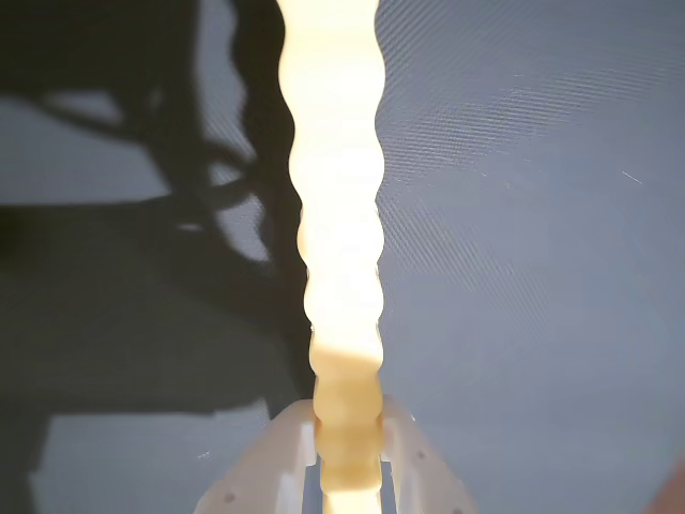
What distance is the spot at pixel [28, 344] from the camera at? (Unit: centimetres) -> About 13.9 cm
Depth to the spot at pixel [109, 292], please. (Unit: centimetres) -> About 13.5 cm
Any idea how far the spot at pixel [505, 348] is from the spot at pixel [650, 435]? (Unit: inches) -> About 2.7 in
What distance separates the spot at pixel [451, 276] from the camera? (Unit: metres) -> About 0.136 m
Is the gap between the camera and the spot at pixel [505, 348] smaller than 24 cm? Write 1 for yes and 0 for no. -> 1
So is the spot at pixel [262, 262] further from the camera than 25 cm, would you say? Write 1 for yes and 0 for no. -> 0
